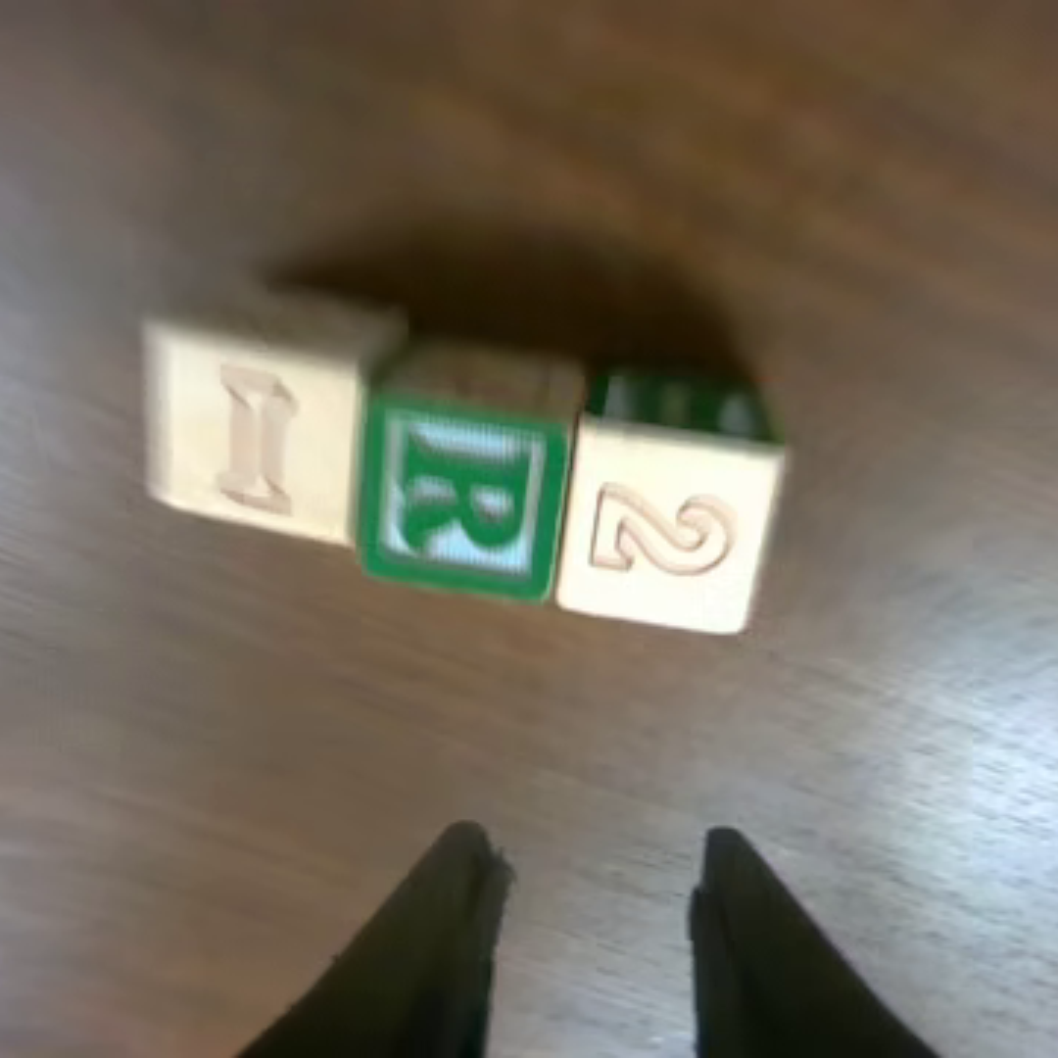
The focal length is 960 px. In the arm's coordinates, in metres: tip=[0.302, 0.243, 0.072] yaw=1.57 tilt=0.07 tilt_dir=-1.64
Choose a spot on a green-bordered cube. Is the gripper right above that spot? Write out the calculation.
Green-bordered cube: at (474, 407)
Spot straight below the gripper: (615, 605)
Error right in the picture ≈ -0.020 m
Error up in the picture ≈ 0.030 m
Picture right, in the arm's axes = (cos(yaw), sin(yaw)) = (cos(1.57), sin(1.57)) = (0.001, 1.000)
Picture up, in the arm's axes = (-sin(yaw), cos(yaw)) = (-1.000, 0.001)
Move = error right · picture right + error up · picture up = -0.020 · (0.001, 1.000) + 0.030 · (-1.000, 0.001) = (-0.030, -0.020) m
New position = tip + move = (0.302, 0.243) + (-0.030, -0.020) = (0.272, 0.223) m
Distance to move = √((-0.030)² + (-0.020)²) = 0.036 m
Lined up (within 0.02 m)? 0.036 ≥ 0.02, so no
